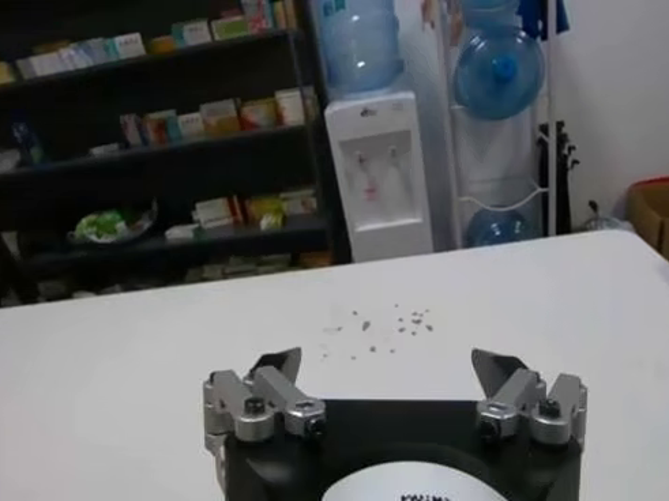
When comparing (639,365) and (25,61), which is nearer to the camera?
(639,365)

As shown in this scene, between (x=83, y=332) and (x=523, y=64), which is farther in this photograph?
(x=523, y=64)

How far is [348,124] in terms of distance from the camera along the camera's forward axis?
1.45m

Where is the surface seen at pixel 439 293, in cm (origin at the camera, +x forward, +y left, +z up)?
(51.0, -12.2, -5.0)

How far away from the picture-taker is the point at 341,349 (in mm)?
456

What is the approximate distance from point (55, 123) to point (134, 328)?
5.972 ft

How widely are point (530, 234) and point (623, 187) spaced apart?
53.5cm

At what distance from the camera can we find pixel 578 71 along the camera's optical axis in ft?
5.29

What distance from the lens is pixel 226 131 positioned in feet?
5.88

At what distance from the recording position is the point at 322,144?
1.78 m

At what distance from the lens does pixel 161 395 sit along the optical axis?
453mm

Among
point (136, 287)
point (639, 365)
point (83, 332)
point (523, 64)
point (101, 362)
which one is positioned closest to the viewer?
point (639, 365)

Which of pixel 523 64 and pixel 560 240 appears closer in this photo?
pixel 560 240

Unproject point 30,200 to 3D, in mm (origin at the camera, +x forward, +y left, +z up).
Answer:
(2160, 1405, 230)

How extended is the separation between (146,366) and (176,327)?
0.07 metres

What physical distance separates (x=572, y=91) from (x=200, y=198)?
5.274 feet

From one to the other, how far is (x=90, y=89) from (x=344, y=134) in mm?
1171

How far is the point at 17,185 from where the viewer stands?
213.1 cm

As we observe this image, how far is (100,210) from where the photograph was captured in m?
2.13

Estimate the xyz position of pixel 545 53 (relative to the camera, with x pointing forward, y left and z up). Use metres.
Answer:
(1.306, -0.641, 0.598)

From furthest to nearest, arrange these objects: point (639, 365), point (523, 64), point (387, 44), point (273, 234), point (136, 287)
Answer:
point (136, 287)
point (273, 234)
point (387, 44)
point (523, 64)
point (639, 365)

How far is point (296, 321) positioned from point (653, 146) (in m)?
1.83

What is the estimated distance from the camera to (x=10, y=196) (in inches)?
85.09
